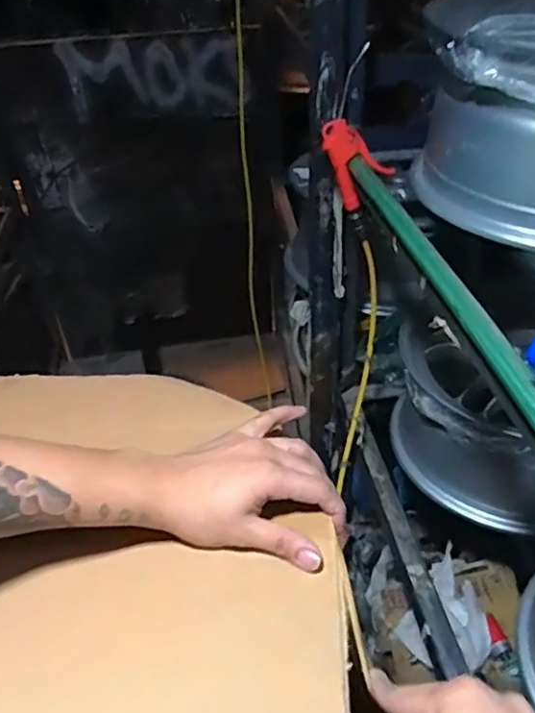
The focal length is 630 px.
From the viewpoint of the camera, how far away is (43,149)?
90.42 inches

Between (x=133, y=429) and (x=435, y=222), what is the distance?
102.6 cm

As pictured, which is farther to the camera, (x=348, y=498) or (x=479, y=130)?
(x=348, y=498)

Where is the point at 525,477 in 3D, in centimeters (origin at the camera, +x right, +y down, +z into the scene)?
(44.5, 20.8, 106.9)

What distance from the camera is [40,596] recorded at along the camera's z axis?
1.469ft

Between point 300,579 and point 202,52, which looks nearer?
point 300,579

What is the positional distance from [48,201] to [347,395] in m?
1.287

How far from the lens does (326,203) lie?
4.203 ft

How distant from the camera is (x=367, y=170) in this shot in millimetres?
982

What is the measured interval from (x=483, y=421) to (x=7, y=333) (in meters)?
1.749

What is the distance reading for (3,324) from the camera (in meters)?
2.186

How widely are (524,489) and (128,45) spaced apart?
1.826 m

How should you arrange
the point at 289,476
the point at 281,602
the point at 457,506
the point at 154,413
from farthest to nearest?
the point at 457,506, the point at 154,413, the point at 289,476, the point at 281,602

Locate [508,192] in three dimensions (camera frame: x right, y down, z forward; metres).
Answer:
(0.296, -0.201, 0.776)

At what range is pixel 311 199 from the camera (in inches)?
54.29

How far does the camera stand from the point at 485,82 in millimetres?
702

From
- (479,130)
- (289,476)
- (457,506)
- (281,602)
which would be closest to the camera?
(281,602)

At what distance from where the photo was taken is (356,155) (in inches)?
37.97

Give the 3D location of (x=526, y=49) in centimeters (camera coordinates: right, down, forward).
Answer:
(26.1, -30.8, 63.9)

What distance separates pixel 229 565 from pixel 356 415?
2.496ft

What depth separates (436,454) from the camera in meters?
1.193

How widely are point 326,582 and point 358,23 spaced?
0.957m

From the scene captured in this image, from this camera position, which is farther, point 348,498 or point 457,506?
point 348,498
